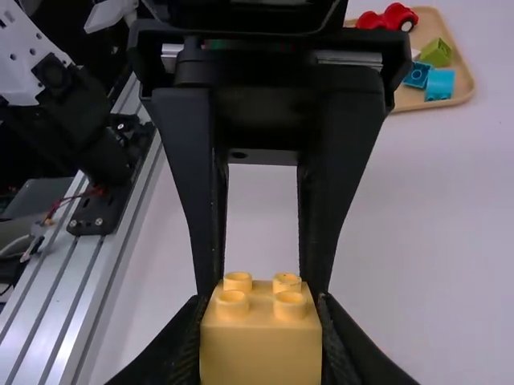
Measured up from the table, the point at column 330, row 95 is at 26.1 centimetres.
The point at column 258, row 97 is 26.3 centimetres above the table.
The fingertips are 23.4 centimetres off the table.
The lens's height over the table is 32.8 centimetres.
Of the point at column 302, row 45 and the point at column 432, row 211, the point at column 432, row 211 is lower.
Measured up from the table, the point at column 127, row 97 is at 3.1 centimetres.
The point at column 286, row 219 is 0.0 centimetres above the table.
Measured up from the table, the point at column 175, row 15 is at 29.5 centimetres.
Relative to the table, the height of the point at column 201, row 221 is 24.7 centimetres.
